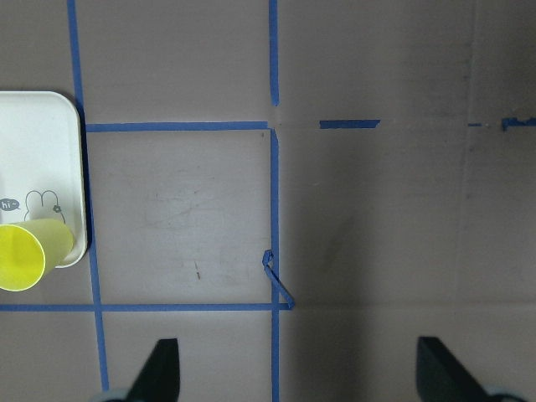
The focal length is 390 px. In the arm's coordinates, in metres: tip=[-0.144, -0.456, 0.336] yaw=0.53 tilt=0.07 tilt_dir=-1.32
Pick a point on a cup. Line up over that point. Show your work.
Cup: at (28, 255)
Where the gripper would land: (284, 202)
Gap right in the image ≈ -0.317 m
Gap up in the image ≈ -0.059 m
Image right, in the arm's axes = (cos(yaw), sin(yaw)) = (cos(0.53), sin(0.53)) = (0.863, 0.506)
Image up, in the arm's axes = (-sin(yaw), cos(yaw)) = (-0.506, 0.863)
Move = gap right × image right + gap up × image up = -0.317 × (0.863, 0.506) + (-0.059) × (-0.506, 0.863) = (-0.244, -0.211) m
Target = tip + move = (-0.144, -0.456) + (-0.244, -0.211) = (-0.388, -0.667) m
Length of the move = √((-0.244)² + (-0.211)²) = 0.323 m
Lined up before the move (within 0.02 m)? 0.323 ≥ 0.02, so no
